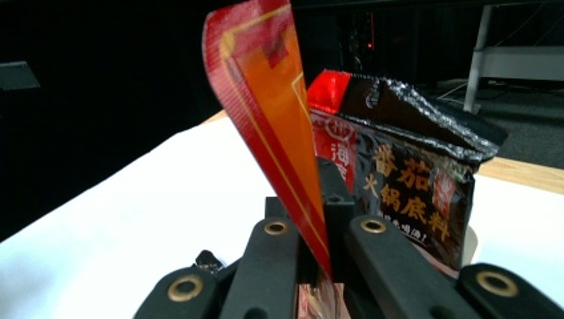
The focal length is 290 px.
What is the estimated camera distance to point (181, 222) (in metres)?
0.432

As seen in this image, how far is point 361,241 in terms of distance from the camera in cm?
6.5

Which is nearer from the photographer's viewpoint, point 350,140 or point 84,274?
point 350,140

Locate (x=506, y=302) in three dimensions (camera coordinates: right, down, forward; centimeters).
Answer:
(3.8, 2.4, 4.8)

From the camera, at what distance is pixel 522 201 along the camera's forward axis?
0.342 meters

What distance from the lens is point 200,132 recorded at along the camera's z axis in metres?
0.657

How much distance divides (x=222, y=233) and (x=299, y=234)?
0.349m

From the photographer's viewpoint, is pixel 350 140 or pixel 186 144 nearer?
pixel 350 140

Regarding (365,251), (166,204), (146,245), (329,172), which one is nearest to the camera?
(365,251)

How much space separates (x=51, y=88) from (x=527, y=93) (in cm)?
238.2

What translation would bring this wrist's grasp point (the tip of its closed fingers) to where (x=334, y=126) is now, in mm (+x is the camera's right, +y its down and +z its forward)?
(36, -34, 130)

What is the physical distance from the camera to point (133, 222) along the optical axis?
45.2 centimetres

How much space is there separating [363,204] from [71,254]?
0.429 meters

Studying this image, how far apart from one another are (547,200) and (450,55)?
5.967 ft

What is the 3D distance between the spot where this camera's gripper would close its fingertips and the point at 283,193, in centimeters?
5.1

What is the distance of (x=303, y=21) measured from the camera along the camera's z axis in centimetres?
154.0

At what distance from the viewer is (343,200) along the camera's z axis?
0.081 m

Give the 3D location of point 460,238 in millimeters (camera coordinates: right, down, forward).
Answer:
(106, 47, 169)

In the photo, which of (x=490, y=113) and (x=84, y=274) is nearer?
(x=84, y=274)

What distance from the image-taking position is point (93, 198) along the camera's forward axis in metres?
0.522

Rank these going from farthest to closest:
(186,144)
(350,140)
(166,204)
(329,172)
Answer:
(186,144) → (166,204) → (350,140) → (329,172)

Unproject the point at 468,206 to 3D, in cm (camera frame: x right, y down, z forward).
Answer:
(9.9, 2.5, 15.2)

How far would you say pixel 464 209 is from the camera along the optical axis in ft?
0.504

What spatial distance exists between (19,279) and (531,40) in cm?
216.1

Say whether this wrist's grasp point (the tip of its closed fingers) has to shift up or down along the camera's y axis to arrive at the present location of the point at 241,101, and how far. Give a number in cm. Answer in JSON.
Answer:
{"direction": "up", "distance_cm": 1.7}

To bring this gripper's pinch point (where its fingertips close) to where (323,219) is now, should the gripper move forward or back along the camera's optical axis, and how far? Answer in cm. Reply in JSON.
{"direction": "back", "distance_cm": 4.0}

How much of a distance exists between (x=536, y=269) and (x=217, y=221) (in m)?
0.368
